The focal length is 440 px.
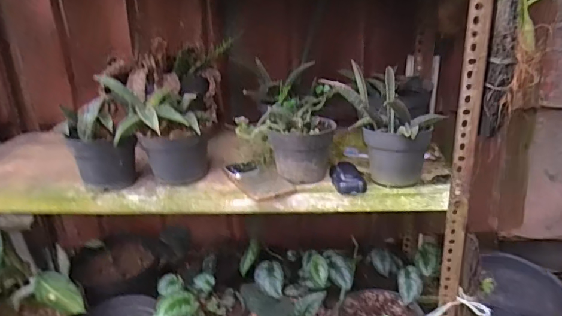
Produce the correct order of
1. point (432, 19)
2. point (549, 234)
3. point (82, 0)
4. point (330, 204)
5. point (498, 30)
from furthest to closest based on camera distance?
point (82, 0) > point (549, 234) > point (432, 19) > point (330, 204) > point (498, 30)

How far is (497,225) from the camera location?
1195 millimetres

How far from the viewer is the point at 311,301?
0.874m

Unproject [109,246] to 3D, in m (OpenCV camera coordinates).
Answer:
(-0.458, 0.238, 1.200)

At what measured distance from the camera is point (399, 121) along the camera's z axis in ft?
2.384

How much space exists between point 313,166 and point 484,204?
0.680 m

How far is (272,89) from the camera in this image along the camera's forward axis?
3.031ft

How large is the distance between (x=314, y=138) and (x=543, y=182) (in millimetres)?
805

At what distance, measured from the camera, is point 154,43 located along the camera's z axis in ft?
3.326

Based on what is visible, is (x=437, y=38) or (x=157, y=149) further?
(x=437, y=38)

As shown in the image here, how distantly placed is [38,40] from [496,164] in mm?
1272

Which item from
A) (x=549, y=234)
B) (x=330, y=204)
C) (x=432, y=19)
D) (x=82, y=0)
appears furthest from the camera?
(x=82, y=0)

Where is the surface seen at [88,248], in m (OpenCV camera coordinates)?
(-0.503, 0.238, 1.175)

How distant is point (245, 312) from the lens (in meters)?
0.981

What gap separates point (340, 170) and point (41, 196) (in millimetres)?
528

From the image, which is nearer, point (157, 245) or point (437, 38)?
point (437, 38)

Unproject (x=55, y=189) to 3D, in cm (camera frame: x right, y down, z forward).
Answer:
(-40.6, 5.8, 81.8)

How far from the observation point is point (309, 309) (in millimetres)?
872

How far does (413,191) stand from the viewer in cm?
72.8

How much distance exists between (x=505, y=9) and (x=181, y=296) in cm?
75.5

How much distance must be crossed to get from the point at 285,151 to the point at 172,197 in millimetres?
211

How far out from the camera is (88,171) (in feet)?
2.564

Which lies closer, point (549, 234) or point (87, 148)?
point (87, 148)
